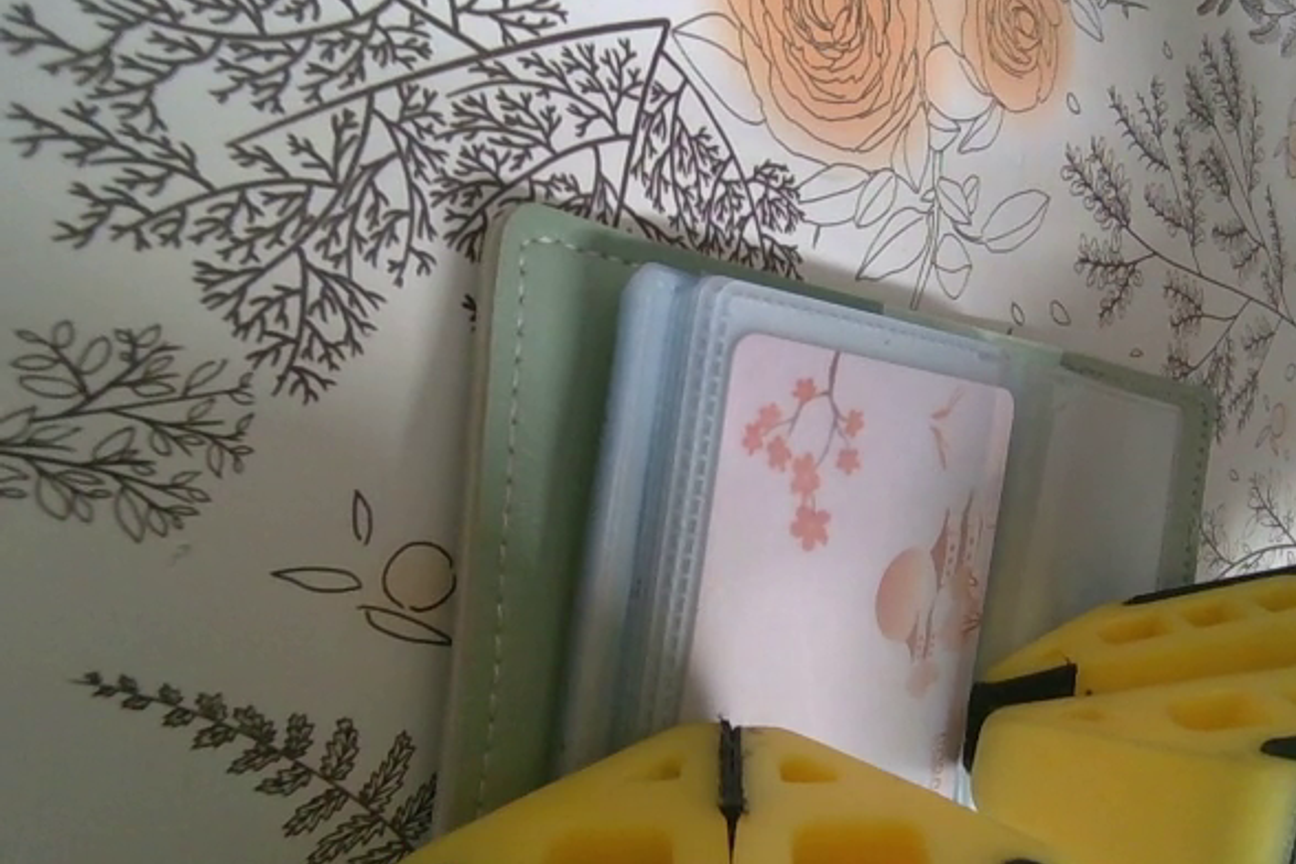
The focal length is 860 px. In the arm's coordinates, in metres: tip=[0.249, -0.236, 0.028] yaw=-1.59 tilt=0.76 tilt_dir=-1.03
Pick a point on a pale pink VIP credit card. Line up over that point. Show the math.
Pale pink VIP credit card: at (860, 474)
Where the gripper would land: (651, 729)
Gap right in the image: about 0.022 m
Gap up in the image: about 0.030 m
Image right, in the arm's axes = (cos(yaw), sin(yaw)) = (cos(-1.59), sin(-1.59)) = (-0.019, -1.000)
Image up, in the arm's axes = (-sin(yaw), cos(yaw)) = (1.000, -0.019)
Move = gap right * image right + gap up * image up = 0.022 * (-0.019, -1.000) + 0.030 * (1.000, -0.019) = (0.030, -0.023) m
New position = tip + move = (0.249, -0.236) + (0.030, -0.023) = (0.279, -0.259) m
Distance to move = sqrt(0.030^2 + (-0.023)^2) = 0.038 m
Lined up before the move (within 0.02 m)? 0.038 >= 0.02, so no
